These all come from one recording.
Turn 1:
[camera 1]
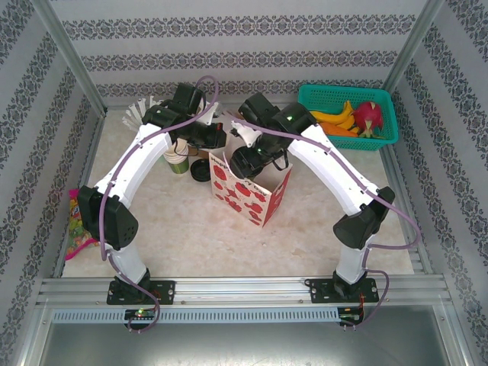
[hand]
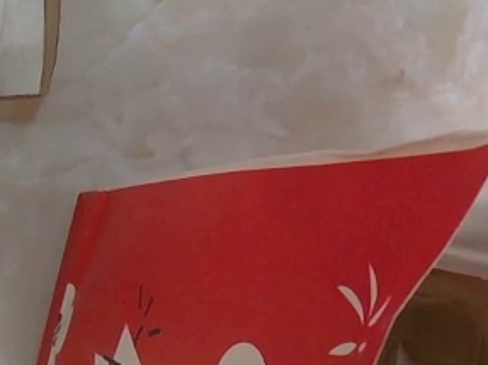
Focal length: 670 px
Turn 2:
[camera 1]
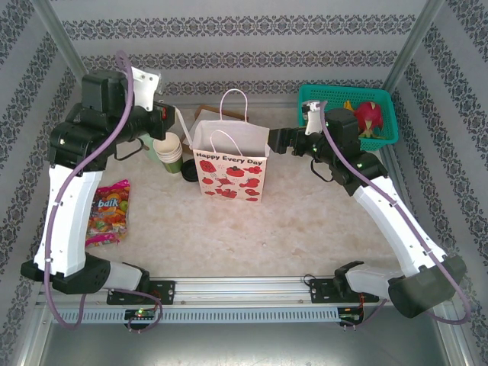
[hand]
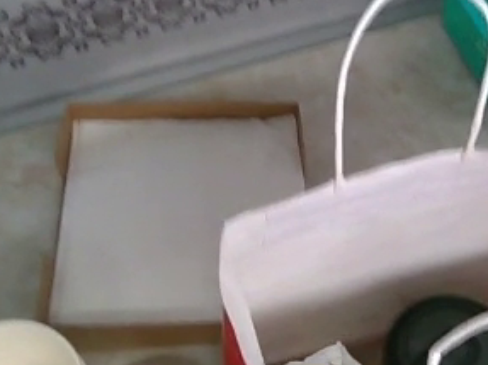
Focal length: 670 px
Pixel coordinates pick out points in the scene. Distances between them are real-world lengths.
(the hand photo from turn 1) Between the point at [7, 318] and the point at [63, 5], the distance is 142 mm.
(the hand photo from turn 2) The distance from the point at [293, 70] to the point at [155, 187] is 217 mm.
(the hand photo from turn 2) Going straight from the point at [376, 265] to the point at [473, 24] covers 321 mm.
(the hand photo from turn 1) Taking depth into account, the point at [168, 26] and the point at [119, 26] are 24 mm apart.
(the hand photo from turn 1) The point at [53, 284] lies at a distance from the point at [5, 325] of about 25 mm.
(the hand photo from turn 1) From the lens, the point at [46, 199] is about 313 mm away.
